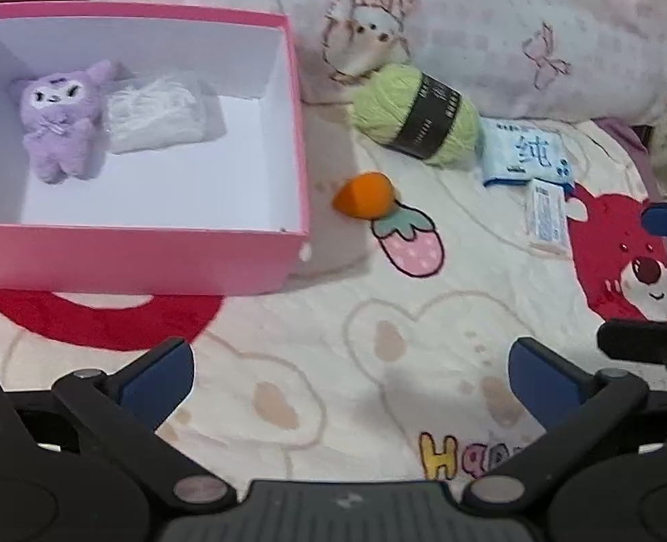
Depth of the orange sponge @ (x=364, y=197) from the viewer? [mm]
430 millimeters
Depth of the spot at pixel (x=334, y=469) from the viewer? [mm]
345 millimeters
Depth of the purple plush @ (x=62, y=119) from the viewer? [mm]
364 millimeters
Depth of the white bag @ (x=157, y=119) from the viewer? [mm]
400 millimeters
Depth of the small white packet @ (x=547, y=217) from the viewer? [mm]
487 millimeters
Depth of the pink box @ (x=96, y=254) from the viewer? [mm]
298 millimeters
